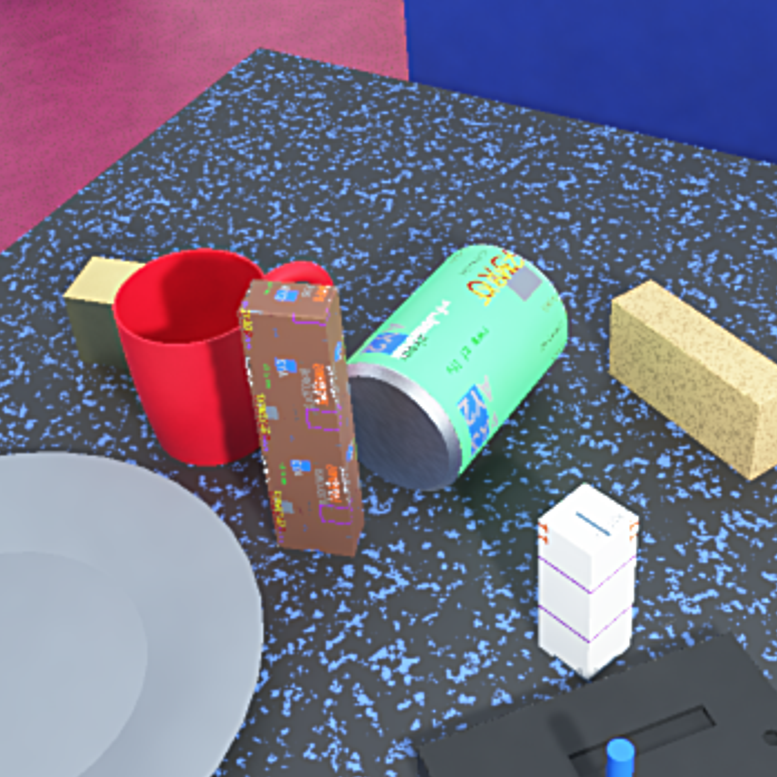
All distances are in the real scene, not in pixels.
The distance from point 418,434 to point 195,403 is 10.8 centimeters.
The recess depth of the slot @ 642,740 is 0.3 centimeters.
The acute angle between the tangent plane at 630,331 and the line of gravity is 1 degree.
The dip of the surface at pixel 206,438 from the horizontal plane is 83 degrees.
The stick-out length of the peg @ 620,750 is 4.5 centimeters.
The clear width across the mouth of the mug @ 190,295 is 7.1 centimeters.
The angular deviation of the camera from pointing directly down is 48 degrees.
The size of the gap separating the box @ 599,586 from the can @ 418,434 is 7.7 centimeters.
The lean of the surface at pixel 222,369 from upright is 2 degrees.
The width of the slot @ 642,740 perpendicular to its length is 1.0 centimeters.
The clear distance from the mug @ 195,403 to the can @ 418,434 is 3.3 centimeters.
